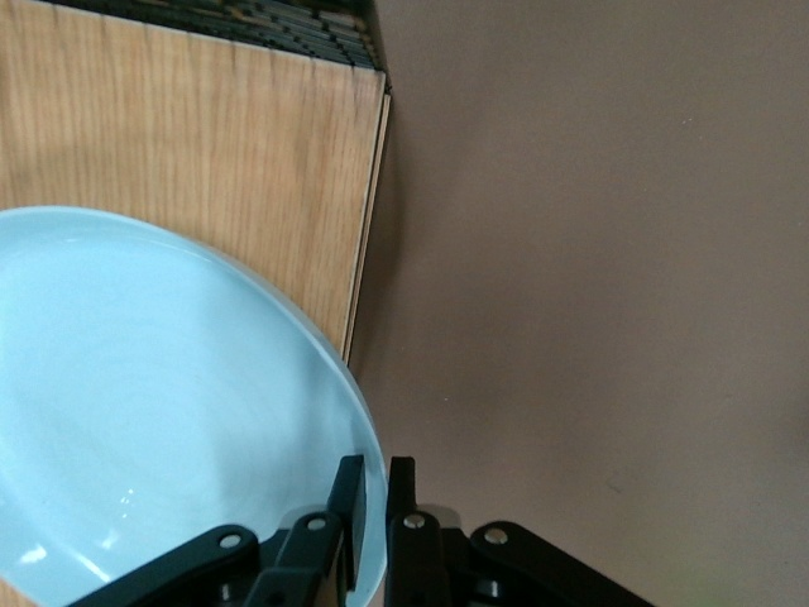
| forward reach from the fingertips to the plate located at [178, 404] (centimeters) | 1.4 |
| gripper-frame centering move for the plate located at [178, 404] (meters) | 0.071 left / 0.023 up |
